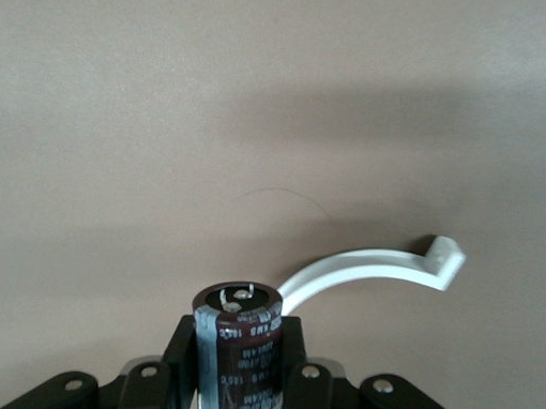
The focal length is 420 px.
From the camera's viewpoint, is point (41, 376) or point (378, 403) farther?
point (41, 376)

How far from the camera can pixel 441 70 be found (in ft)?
0.78

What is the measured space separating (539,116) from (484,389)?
0.19 meters

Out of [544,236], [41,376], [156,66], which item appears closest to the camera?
[156,66]

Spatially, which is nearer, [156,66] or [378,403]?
[378,403]

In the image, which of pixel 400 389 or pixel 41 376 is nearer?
pixel 400 389

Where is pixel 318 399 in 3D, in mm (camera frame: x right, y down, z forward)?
(11, 49, 104)

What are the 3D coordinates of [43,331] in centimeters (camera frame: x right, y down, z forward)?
(-15.7, 8.7, 28.0)

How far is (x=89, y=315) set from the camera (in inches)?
10.92

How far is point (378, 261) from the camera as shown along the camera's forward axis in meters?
0.25

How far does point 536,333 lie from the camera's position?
27.9 cm

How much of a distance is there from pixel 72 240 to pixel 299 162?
0.15 m

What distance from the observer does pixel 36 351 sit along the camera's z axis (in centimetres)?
28.4

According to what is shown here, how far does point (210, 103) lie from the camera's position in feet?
0.80

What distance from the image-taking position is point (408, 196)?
257mm

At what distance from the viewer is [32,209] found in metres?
0.26

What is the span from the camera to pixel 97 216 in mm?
261

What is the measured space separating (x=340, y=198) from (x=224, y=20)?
12.5 centimetres

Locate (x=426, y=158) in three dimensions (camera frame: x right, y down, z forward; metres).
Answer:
(0.093, -0.028, 0.251)

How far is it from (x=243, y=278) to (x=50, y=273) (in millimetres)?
127

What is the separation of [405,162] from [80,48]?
0.20m

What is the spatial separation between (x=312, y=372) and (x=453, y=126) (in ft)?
0.61

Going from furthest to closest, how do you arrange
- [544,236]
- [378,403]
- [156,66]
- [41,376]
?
[41,376], [544,236], [156,66], [378,403]
